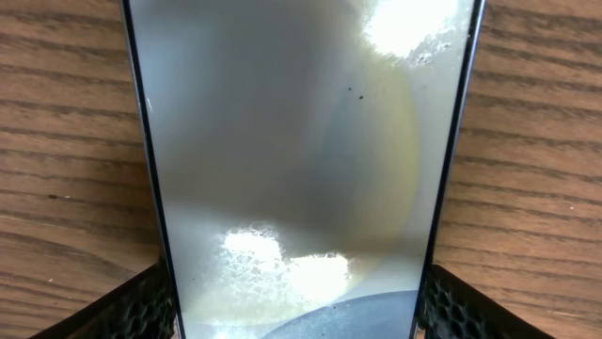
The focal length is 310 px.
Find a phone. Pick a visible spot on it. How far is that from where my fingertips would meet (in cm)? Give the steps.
Where the fingertips would meet: pixel (299, 278), depth ≈ 9.5 cm
Phone: pixel (302, 92), depth ≈ 6.9 cm
Ahead = object depth - fingertip depth = 6.9 - 9.5 = -2.6 cm
Right of the fingertips ≈ 0.1 cm
Down from the fingertips ≈ -5.1 cm
Distance = √(ahead² + right² + down²) = √((-2.6)² + 0.1² + (-5.1)²) = 5.7 cm
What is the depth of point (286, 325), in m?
0.097
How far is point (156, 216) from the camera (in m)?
0.088
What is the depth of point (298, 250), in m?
0.085
